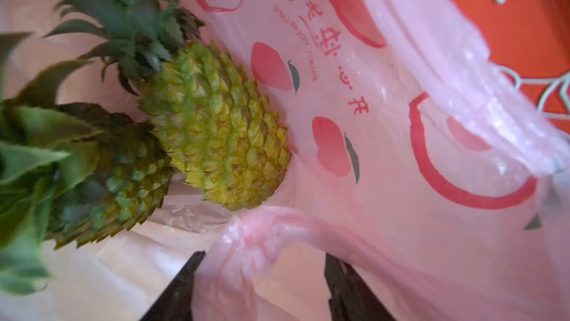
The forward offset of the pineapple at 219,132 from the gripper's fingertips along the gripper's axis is 3.5 in.
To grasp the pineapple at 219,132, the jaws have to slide left.
